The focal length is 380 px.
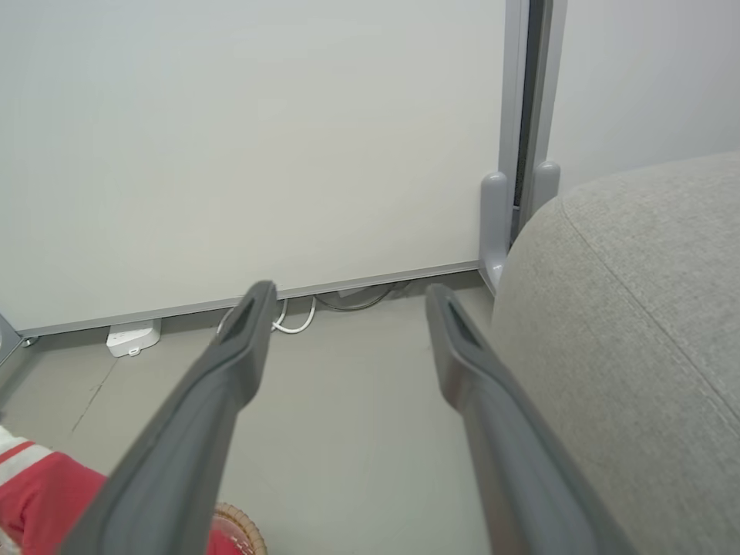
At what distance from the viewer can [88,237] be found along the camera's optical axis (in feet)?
1.946

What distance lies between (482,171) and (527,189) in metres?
0.089

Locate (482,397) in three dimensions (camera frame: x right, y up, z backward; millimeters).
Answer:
(21, -23, -73)

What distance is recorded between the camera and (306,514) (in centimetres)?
45.9

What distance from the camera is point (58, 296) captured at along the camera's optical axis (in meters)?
0.660

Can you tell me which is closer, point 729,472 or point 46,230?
point 729,472

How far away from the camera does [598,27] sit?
1.569 ft

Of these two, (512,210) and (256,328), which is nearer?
(256,328)

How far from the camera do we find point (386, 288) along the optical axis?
0.779 m

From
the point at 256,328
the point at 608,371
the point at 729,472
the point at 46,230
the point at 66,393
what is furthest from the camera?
the point at 66,393

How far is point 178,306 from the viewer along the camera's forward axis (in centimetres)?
69.3

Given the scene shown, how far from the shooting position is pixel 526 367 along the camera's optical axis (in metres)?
0.315

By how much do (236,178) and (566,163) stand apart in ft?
1.667

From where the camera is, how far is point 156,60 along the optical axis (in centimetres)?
45.3

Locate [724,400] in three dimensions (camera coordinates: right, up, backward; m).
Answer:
(0.154, -0.053, -0.163)

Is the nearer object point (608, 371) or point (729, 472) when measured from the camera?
point (729, 472)

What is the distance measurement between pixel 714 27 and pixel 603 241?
478mm

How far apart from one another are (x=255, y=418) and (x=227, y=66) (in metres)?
0.499

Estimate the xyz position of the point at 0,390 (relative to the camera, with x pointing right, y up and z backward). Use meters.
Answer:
(-0.730, -0.224, -0.690)

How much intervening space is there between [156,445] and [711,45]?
74.3 centimetres

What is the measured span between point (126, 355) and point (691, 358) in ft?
2.787

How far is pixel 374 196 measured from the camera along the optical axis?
0.591 metres

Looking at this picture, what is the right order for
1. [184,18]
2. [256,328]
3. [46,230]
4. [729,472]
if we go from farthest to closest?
1. [46,230]
2. [184,18]
3. [729,472]
4. [256,328]
